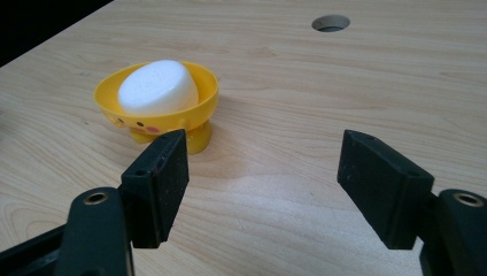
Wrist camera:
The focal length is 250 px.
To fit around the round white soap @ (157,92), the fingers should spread 60 millimeters.
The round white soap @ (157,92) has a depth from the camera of 196 millimeters.
